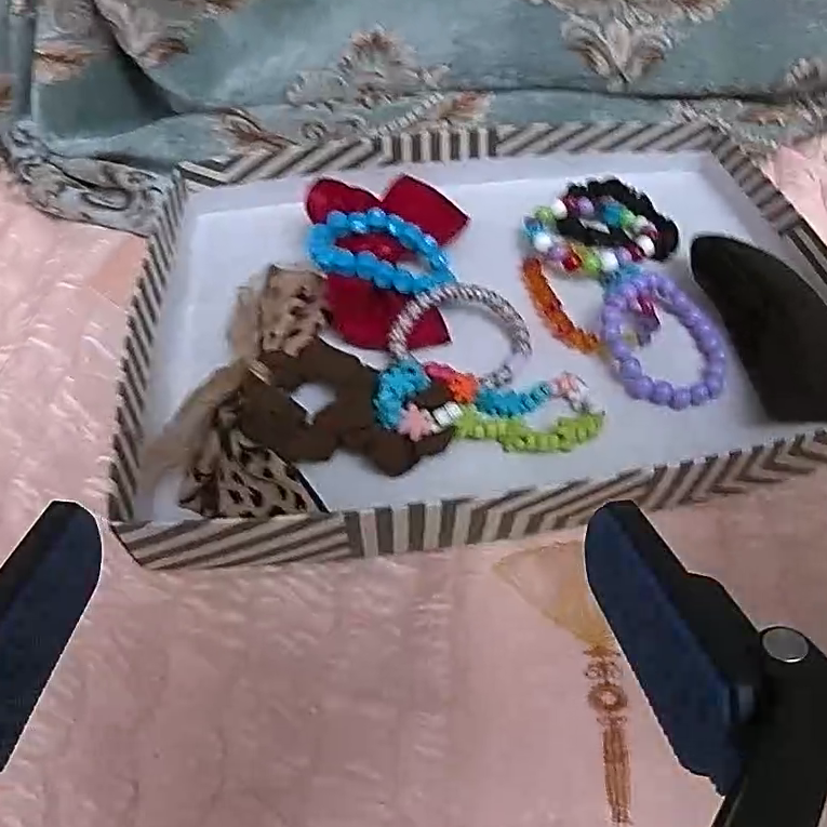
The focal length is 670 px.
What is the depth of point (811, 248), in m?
0.276
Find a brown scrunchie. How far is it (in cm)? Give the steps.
Pixel: (268, 416)
Edges: (249, 369), (418, 462)
Size in pixels = √((418 - 249)² + (462 - 369)²) = 193 px
True size ≈ 7.4 cm
Distance = focal length × true size / size in pixels = 670 × 7.4 / 193 = 25.7 cm
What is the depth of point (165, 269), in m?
0.313
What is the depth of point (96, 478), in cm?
25.5
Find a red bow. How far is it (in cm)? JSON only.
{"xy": [364, 308], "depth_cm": 29.0}
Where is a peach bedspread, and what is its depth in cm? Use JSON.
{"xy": [371, 752], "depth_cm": 17.1}
